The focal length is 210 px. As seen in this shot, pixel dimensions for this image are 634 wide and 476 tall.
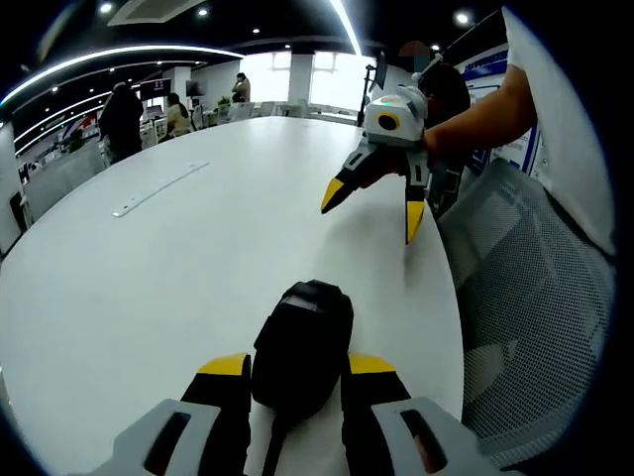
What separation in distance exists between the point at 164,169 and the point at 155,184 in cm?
12.0

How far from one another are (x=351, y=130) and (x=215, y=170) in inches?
44.45

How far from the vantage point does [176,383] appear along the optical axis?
125 mm

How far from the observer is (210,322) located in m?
0.17

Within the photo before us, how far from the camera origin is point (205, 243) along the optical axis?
0.26m

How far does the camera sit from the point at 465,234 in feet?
0.96

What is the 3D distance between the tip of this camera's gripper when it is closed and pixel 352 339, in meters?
0.08

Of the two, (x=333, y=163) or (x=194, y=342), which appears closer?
(x=194, y=342)

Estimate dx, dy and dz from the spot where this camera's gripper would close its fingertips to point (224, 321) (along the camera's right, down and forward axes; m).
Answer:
(-0.080, 0.008, 0.063)

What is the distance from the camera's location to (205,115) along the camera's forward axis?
10.651ft

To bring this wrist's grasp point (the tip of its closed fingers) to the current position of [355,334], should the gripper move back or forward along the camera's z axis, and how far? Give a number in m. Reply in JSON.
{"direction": "forward", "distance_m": 0.066}

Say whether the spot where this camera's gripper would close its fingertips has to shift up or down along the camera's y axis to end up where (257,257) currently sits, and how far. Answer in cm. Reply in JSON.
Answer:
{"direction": "up", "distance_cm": 5.0}

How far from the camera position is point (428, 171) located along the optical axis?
218 mm

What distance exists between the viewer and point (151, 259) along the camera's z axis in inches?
8.76

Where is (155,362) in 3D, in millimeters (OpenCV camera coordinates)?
(-135, 100, 132)

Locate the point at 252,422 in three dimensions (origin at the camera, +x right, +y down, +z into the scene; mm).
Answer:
(-40, 129, 114)

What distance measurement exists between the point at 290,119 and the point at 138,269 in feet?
5.20

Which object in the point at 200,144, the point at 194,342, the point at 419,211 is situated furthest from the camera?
the point at 200,144

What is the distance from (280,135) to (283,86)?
17.364 ft

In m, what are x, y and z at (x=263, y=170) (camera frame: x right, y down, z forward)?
(-0.103, -0.190, 0.468)

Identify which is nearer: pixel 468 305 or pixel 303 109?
pixel 468 305

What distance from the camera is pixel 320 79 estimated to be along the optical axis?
159.48 inches

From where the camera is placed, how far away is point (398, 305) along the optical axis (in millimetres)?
210

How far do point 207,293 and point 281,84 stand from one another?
6169 millimetres

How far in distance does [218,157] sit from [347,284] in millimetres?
540

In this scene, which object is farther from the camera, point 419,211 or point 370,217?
point 370,217

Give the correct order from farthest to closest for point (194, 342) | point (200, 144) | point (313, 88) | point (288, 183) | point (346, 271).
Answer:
1. point (313, 88)
2. point (200, 144)
3. point (288, 183)
4. point (346, 271)
5. point (194, 342)
